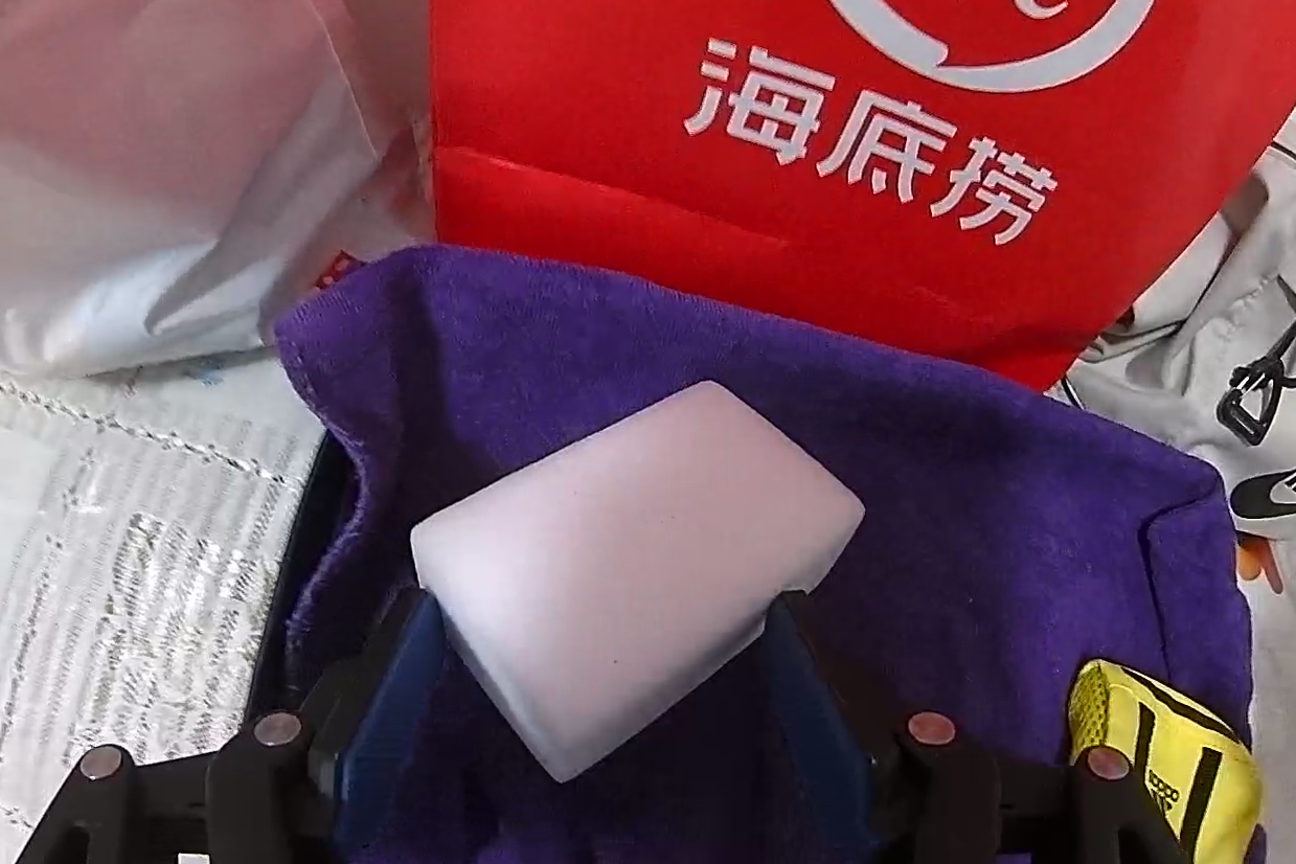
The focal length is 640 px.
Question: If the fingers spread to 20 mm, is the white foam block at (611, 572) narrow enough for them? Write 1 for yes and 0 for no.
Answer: 0

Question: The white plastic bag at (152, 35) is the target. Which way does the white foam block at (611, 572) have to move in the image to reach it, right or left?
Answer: Left

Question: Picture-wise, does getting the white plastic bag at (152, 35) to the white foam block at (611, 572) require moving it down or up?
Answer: Down

